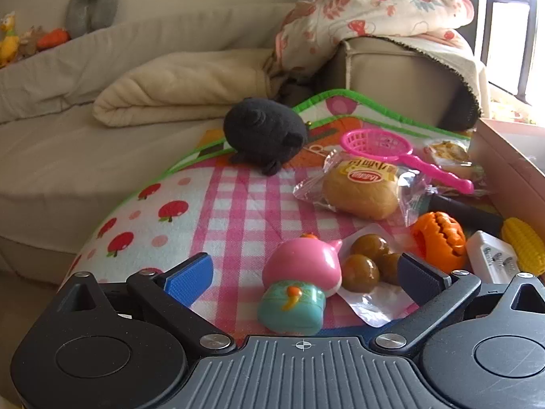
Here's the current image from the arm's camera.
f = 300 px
Prompt: If an editor dragged the two together until they overlapped, respecting occlusion by depth, which of the orange toy pumpkin @ (441, 234) or the black plush @ (266, 133) would stay fully visible?
A. the orange toy pumpkin
B. the black plush
Response: A

Prompt: In the camera's view, should the gripper head left or right to get from the black plush @ (266, 133) to the yellow toy corn @ (527, 244)?
A. right
B. left
Response: A

Prompt: If I want a cropped picture showing the black plush @ (266, 133) without the yellow toy corn @ (527, 244), should I cut from the left or right side?
A. left
B. right
Response: B

Prompt: Once the picture is rotated 180 degrees, which would have the smaller top-origin y pixel value, the black plush @ (266, 133) or the orange toy pumpkin @ (441, 234)?
A. the black plush
B. the orange toy pumpkin
Response: B

Prompt: If the camera may only move in a straight line, which of the black plush @ (266, 133) or the orange toy pumpkin @ (441, 234) is the longer trip to bump?
A. the orange toy pumpkin
B. the black plush
Response: B

